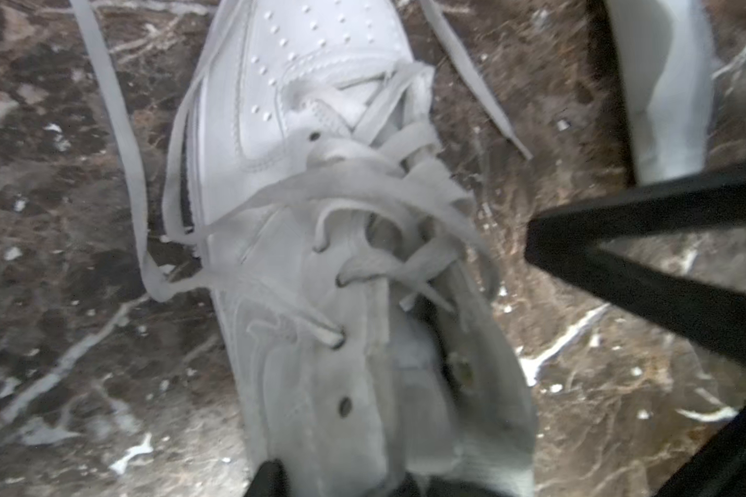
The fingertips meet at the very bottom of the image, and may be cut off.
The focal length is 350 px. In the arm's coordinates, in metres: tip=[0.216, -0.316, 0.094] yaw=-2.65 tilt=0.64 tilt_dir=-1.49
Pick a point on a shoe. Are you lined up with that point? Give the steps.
Shoe: at (321, 242)
Where the gripper would land, going straight down: (279, 404)
Gap right in the image ≈ -0.005 m, after correcting for the viewing angle (in raw pixels, the point is right of the landing spot)
Gap up in the image ≈ 0.057 m
Image right, in the arm's axes = (cos(yaw), sin(yaw)) = (cos(-2.65), sin(-2.65)) = (-0.882, -0.472)
Image up, in the arm's axes = (-sin(yaw), cos(yaw)) = (0.472, -0.882)
Move = gap right · image right + gap up · image up = -0.005 · (-0.882, -0.472) + 0.057 · (0.472, -0.882) = (0.031, -0.048) m
Target = tip + move = (0.216, -0.316) + (0.031, -0.048) = (0.247, -0.364) m
Length of the move = √(0.031² + (-0.048)²) = 0.057 m
Lined up (within 0.02 m)? 0.057 ≥ 0.02, so no
